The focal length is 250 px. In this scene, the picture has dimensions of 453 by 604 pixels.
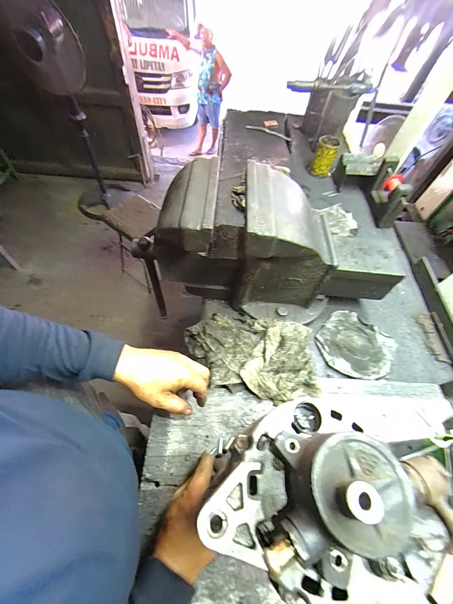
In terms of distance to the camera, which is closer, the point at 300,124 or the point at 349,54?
the point at 349,54

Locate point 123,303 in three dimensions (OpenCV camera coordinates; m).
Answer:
(-0.627, 0.012, 1.536)

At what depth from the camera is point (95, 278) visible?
162.7 centimetres

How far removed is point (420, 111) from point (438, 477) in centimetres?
123.3

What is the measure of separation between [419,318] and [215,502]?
0.689 m

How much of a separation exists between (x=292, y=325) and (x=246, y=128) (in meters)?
1.025

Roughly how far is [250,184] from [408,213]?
4.209 feet

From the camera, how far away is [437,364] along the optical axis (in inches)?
23.10

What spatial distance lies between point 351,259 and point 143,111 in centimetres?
250.8

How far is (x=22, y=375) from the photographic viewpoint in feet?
1.091

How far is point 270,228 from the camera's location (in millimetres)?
392

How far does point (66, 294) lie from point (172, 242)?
144.4 cm

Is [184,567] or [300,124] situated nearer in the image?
[184,567]

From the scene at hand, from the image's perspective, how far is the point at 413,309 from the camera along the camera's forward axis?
66.3cm

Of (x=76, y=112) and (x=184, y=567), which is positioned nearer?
(x=184, y=567)

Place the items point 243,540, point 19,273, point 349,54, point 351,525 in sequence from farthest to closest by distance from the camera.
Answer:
1. point 19,273
2. point 349,54
3. point 243,540
4. point 351,525

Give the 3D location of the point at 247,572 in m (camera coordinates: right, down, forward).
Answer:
(0.030, 0.384, 0.359)

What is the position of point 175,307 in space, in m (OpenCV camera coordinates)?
(-0.319, 0.037, 1.572)

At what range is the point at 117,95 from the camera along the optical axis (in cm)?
160.2

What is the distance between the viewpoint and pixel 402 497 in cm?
15.8

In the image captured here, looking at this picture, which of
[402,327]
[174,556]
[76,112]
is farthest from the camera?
[76,112]

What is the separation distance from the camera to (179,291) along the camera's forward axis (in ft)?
5.222

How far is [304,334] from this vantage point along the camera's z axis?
1.665ft
